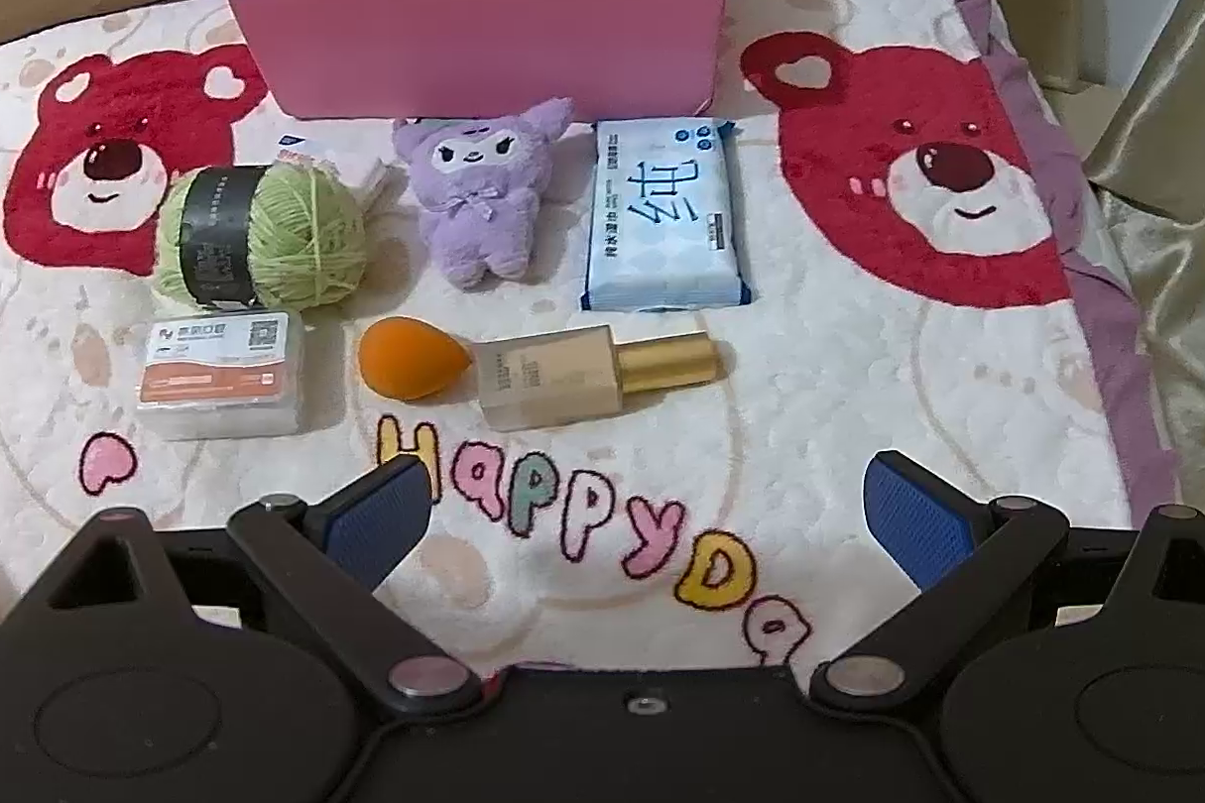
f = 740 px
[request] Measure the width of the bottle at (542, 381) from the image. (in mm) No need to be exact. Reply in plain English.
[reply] 41 mm, roughly.
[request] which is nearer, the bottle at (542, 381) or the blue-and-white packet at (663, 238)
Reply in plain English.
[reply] Going with the bottle.
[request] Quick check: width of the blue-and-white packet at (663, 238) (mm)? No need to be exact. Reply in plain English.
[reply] Around 74 mm, I'd say.
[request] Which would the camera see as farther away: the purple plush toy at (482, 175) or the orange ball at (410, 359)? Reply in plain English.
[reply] The purple plush toy is farther.
